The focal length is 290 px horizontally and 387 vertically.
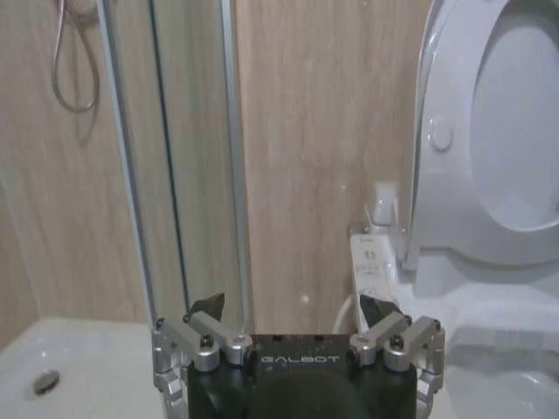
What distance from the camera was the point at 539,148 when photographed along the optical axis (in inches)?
20.74

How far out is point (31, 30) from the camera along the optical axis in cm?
86.3

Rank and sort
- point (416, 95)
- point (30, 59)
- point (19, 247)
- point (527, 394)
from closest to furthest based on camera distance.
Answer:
1. point (416, 95)
2. point (527, 394)
3. point (30, 59)
4. point (19, 247)

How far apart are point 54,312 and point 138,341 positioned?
1.237ft

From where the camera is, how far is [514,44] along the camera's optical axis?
51.3 cm

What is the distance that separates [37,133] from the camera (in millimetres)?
939

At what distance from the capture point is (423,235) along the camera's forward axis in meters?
0.54

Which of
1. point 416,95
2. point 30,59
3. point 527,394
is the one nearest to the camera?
point 416,95

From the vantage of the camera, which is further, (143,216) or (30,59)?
(30,59)

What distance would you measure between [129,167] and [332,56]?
609mm

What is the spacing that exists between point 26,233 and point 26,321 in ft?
0.84

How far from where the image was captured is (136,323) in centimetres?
108.0

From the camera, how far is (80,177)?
3.161ft

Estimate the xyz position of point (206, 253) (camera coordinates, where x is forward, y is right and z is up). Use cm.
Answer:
(71.1, -19.7, -8.0)

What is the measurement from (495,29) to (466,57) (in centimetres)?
8.8

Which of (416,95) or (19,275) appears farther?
(19,275)

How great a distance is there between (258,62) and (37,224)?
920 mm

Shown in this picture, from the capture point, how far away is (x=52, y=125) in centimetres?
92.8

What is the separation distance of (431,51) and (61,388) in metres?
1.24

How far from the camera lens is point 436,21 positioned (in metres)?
0.50

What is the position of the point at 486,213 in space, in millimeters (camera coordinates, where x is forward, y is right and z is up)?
(502, 360, -3)

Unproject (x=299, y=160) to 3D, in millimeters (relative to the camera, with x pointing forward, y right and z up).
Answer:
(914, 47, 124)
